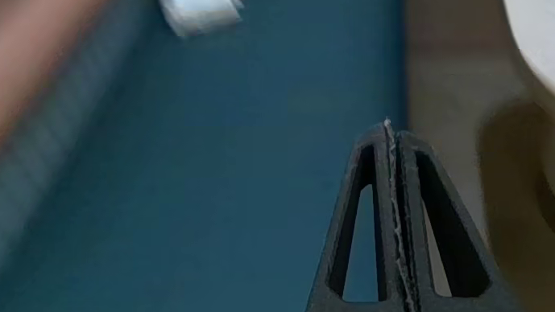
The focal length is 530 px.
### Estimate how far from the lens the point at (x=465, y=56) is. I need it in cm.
157.9 cm.

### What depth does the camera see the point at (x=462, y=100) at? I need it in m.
1.444 m.

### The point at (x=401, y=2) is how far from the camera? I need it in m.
1.023 m.

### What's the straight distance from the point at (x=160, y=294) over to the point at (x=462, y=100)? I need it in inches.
44.0 in.

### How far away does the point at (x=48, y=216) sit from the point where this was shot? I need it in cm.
70.4 cm.

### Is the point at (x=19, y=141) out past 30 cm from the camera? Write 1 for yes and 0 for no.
1

